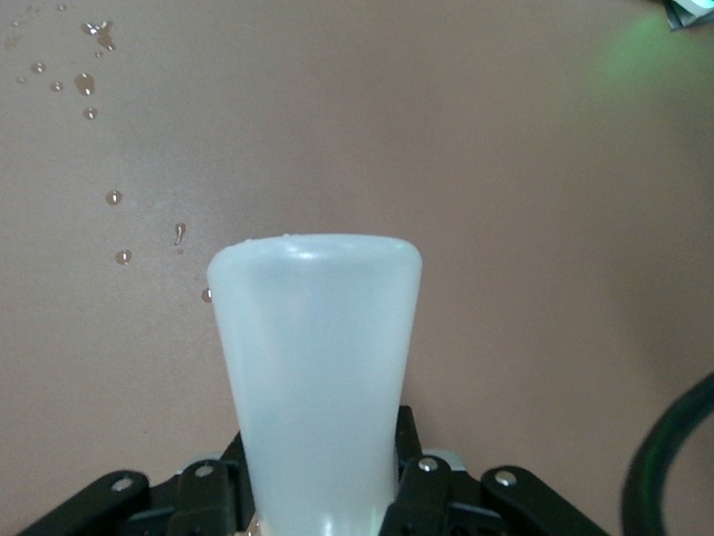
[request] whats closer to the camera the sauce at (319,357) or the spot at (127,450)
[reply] The nearer one is the sauce at (319,357).
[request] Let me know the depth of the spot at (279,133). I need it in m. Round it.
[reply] Approximately 0.35 metres.
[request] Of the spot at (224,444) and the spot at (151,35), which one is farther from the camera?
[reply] The spot at (151,35), it's more distant.
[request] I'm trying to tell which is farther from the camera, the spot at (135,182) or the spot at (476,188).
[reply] The spot at (476,188), by depth.
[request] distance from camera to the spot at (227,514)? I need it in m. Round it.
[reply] 0.09 metres, roughly.
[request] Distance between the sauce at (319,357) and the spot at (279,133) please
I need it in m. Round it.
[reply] That's roughly 0.27 metres.
